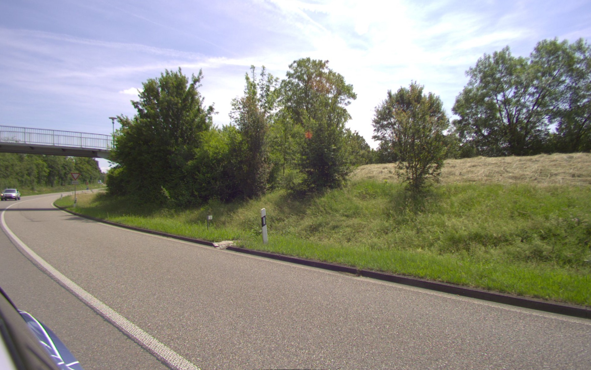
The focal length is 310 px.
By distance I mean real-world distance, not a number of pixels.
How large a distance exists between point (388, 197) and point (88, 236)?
10.3 metres

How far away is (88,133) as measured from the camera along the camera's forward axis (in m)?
27.5

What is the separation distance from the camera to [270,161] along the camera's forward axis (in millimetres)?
17361

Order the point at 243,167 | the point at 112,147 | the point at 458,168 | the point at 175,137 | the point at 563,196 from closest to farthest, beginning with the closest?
the point at 563,196, the point at 458,168, the point at 243,167, the point at 175,137, the point at 112,147

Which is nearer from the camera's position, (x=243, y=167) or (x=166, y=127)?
(x=243, y=167)

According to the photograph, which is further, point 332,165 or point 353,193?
point 332,165

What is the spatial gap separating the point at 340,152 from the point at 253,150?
4913mm

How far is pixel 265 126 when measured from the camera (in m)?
15.6

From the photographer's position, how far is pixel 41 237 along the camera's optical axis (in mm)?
9874

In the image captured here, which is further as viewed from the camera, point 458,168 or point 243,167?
point 243,167

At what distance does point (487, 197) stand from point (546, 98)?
87.6ft

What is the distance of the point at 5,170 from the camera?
6671 cm

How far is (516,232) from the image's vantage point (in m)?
6.75

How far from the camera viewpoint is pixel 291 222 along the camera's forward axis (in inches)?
415

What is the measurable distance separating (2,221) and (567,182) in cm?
2283

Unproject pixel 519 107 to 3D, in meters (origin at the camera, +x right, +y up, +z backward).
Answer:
(18.76, 6.07, -25.20)

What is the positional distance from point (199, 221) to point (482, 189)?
10930 mm

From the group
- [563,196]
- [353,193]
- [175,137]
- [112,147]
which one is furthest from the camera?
[112,147]

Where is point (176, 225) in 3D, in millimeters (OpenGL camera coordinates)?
(-4318, -1515, -11628)

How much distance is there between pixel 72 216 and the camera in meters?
18.3

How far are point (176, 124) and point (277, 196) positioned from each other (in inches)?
450

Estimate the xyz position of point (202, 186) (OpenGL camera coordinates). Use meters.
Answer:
(-5.21, -0.13, -18.13)

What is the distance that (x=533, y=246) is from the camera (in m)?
6.22
